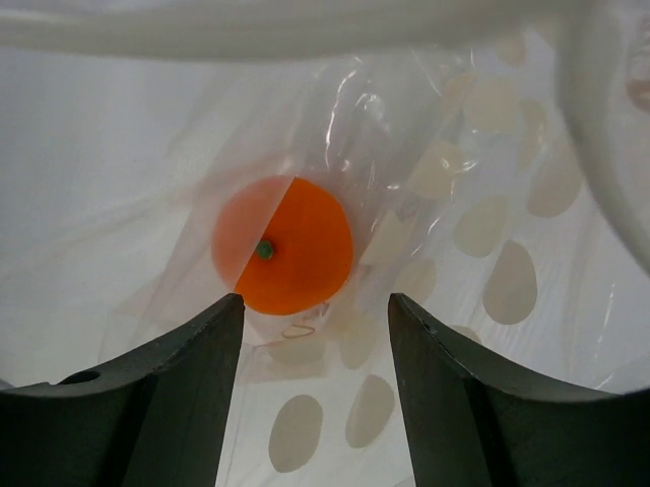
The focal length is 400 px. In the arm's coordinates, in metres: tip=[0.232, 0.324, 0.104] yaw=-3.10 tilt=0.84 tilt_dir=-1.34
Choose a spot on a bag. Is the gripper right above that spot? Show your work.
Bag: pixel (355, 132)
Where the gripper would land: (341, 279)
Offset right in the picture ≈ 0.004 m
Offset up in the picture ≈ 0.082 m
Picture right, in the arm's axes = (cos(yaw), sin(yaw)) = (cos(-3.10), sin(-3.10)) = (-0.999, -0.042)
Picture up, in the arm's axes = (-sin(yaw), cos(yaw)) = (0.042, -0.999)
Move = offset right · picture right + offset up · picture up = 0.004 · (-0.999, -0.042) + 0.082 · (0.042, -0.999) = (-0.001, -0.082) m
Target = tip + move = (0.232, 0.324) + (-0.001, -0.082) = (0.231, 0.242) m
Distance to move = √((-0.001)² + (-0.082)²) = 0.082 m
Lined up (within 0.02 m)? 0.082 ≥ 0.02, so no
